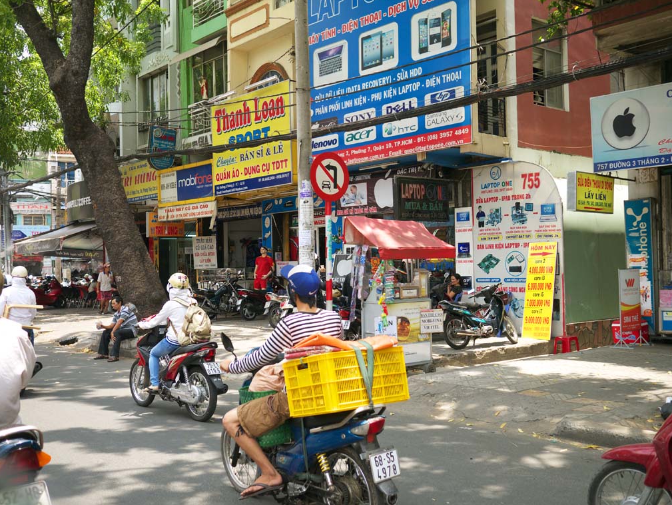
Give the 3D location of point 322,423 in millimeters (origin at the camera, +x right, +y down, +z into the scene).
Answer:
(-82, 1054, 4080)

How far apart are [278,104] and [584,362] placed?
9.53m

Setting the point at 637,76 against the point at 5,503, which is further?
the point at 637,76

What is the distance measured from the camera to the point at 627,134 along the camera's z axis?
1091cm

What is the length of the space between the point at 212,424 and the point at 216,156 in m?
12.2

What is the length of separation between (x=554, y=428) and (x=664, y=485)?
3.43 m

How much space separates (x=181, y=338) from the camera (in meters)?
7.34

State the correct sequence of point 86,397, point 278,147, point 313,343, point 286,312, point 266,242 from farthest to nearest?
point 266,242
point 278,147
point 286,312
point 86,397
point 313,343

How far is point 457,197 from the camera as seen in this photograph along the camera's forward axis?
1448cm

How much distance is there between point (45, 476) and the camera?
5.27 metres

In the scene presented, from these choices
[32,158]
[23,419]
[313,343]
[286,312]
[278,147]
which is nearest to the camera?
[313,343]

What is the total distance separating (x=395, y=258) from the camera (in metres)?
9.12

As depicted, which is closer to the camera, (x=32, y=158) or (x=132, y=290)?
(x=132, y=290)

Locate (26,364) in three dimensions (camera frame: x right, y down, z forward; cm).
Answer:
(-161, 58, 344)

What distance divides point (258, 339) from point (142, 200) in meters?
10.3

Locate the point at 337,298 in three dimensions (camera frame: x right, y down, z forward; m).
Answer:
(0.02, 0.86, 12.40)

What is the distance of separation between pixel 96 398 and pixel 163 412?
133cm

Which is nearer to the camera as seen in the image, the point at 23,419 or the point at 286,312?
the point at 23,419

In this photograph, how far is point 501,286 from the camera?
13.6m

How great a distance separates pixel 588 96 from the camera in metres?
15.4

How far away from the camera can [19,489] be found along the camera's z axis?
304 centimetres

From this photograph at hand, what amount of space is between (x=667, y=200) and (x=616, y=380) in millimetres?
5467

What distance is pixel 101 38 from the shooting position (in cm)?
1650
